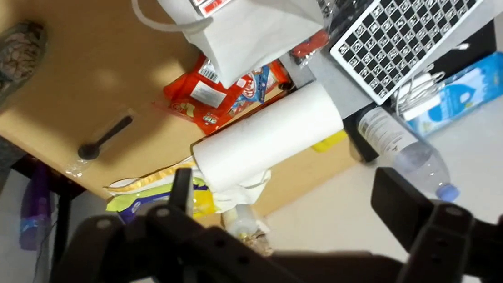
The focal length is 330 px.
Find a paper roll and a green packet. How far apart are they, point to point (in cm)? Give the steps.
Paper roll: pixel (268, 137), depth ≈ 63.5 cm
Green packet: pixel (13, 53), depth ≈ 43.0 cm
Offset in the image plane ≈ 37.0 cm
Depth offset = 63.5 - 43.0 = 20.5 cm
Straight-line distance = √(offset in the image plane² + depth offset²) = √(37.0² + 20.5²) = 42.3 cm
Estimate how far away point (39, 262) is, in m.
1.244
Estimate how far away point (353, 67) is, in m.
0.604
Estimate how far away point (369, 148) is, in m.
0.780
